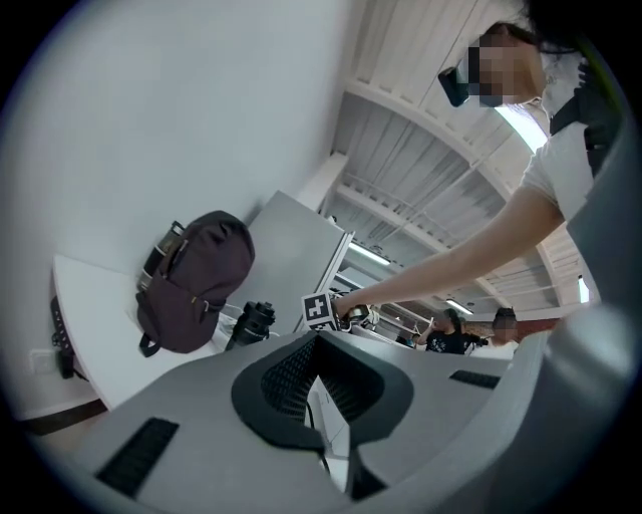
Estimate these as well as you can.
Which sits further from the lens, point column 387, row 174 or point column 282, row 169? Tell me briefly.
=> Point column 387, row 174 is the farther one.
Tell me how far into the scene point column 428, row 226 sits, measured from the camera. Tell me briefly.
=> The depth is 2.24 metres.
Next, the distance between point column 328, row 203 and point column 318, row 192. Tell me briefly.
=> About 0.77 metres.
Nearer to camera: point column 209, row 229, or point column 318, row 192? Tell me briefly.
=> Pretty sure it's point column 209, row 229.
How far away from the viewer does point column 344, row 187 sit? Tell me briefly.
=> 2.43 metres, roughly.
